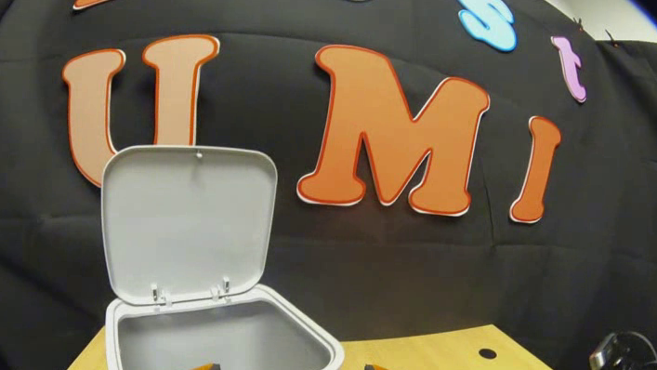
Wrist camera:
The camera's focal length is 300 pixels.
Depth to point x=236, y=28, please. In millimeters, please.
447 millimeters
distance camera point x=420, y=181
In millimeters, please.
570 millimeters
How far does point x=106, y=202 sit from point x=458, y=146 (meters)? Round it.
0.60 meters
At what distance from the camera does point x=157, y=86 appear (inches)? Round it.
17 inches
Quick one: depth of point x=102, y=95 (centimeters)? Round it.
41 centimeters
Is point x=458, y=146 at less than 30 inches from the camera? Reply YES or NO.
YES
